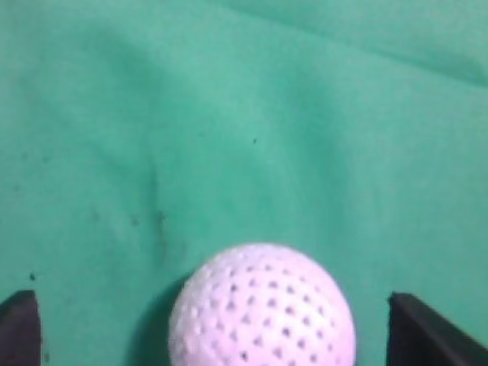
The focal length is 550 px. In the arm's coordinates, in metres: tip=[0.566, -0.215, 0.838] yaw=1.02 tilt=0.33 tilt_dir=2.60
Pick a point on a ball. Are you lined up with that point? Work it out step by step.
Ball: at (261, 343)
Spot straight below the gripper: (209, 286)
Gap right in the picture ≈ 0.009 m
Gap up in the picture ≈ -0.006 m
Picture right, in the arm's axes = (cos(yaw), sin(yaw)) = (cos(1.02), sin(1.02)) = (0.523, 0.852)
Picture up, in the arm's axes = (-sin(yaw), cos(yaw)) = (-0.852, 0.523)
Move = gap right · picture right + gap up · picture up = 0.009 · (0.523, 0.852) + (-0.006) · (-0.852, 0.523) = (0.010, 0.005) m
Target = tip + move = (0.566, -0.215) + (0.010, 0.005) = (0.576, -0.210) m
Length of the move = √(0.010² + 0.005²) = 0.011 m
Lined up (within 0.02 m)? 0.011 < 0.02, so yes
